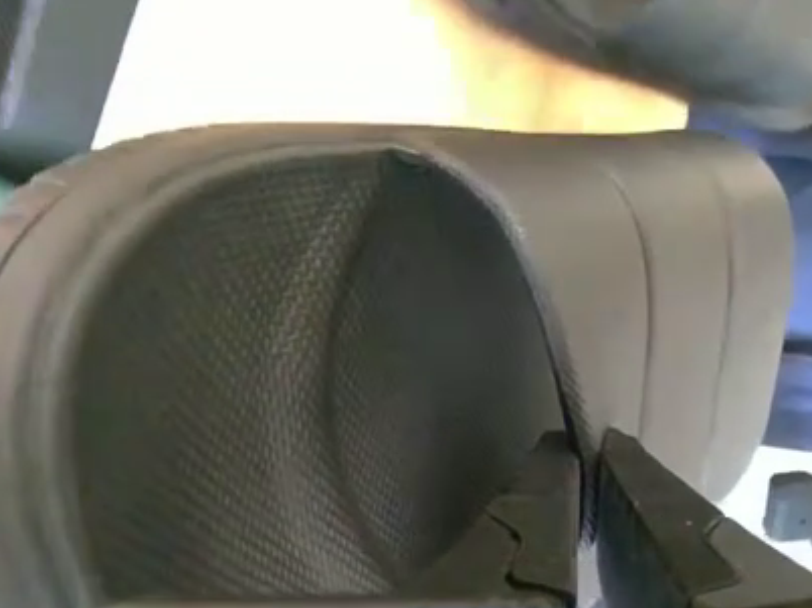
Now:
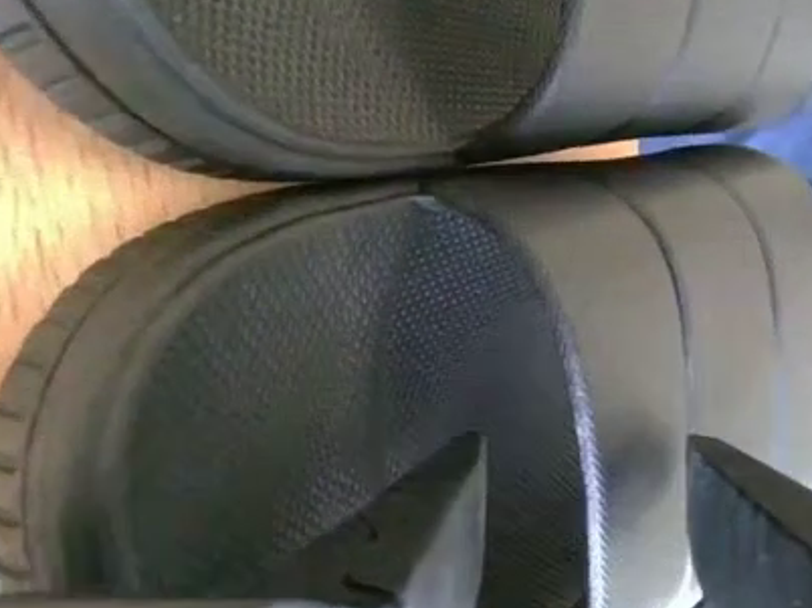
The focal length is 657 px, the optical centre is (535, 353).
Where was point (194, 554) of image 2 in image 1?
moved
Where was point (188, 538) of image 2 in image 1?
moved
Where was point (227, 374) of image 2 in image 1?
moved
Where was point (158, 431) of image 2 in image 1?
moved
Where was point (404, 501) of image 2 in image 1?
on the gripper
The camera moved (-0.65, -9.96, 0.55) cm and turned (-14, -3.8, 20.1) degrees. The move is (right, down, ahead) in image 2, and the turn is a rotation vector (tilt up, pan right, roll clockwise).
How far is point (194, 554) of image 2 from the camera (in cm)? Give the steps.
In image 1: it moved, so can't triangulate
Depth by eye ≈ 8.2 cm
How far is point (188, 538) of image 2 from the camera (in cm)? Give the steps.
In image 1: it moved, so can't triangulate
Depth by eye ≈ 8.1 cm
